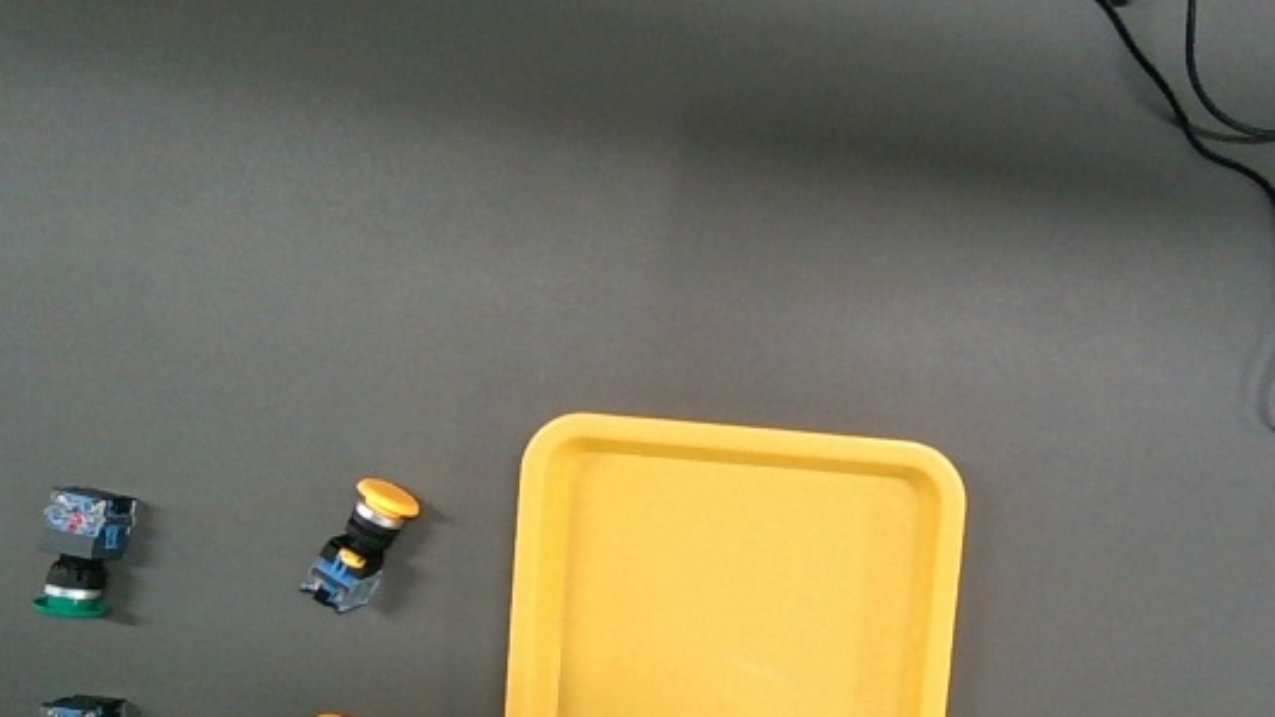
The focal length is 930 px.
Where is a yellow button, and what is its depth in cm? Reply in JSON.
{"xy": [383, 496], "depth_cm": 56.5}
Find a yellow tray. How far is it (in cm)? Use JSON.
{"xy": [737, 595], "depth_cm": 58.6}
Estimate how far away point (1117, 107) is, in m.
0.566
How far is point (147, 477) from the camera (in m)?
0.600
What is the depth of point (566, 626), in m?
0.591
